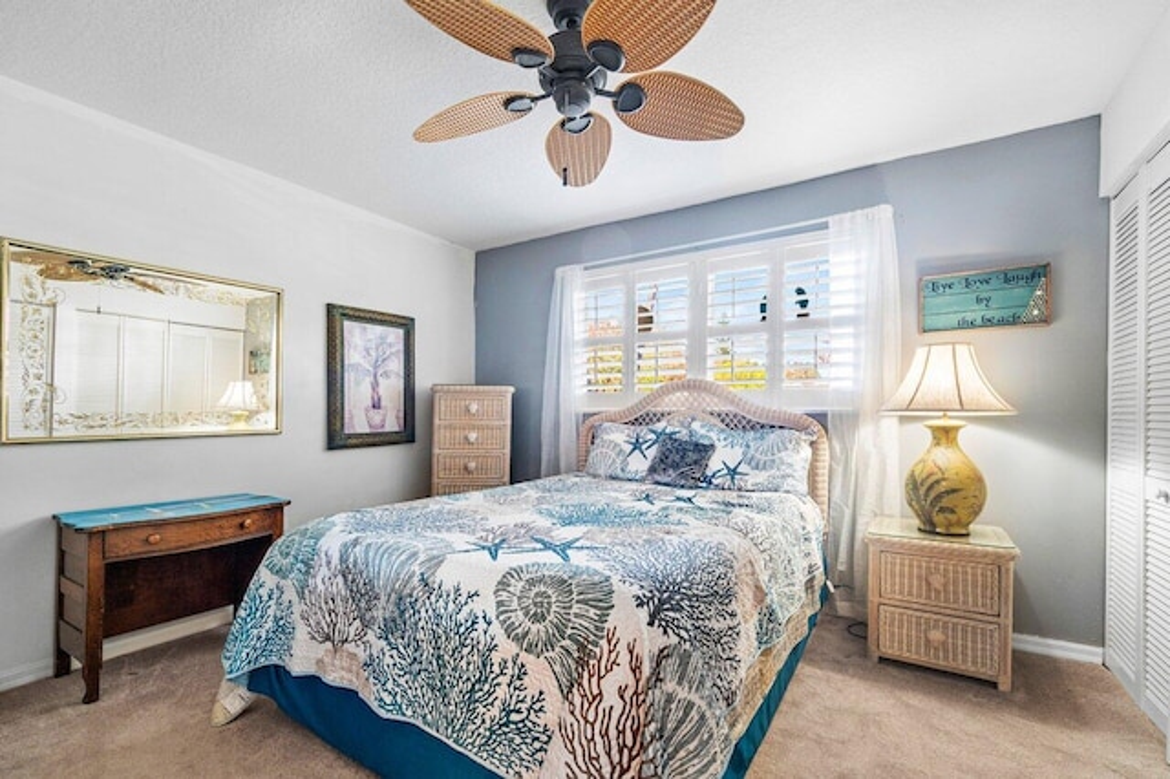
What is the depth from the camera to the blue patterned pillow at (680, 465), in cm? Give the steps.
Edge pixels: (652, 457), (708, 467)
Actual size across the view: about 30.8 cm
Size in pixels = sqrt((708 - 652)^2 + (467 - 457)^2) = 57 px
Focal length: about 540 px
Depth = focal length * actual size / size in pixels = 540 * 30.8 / 57 = 291.8 cm
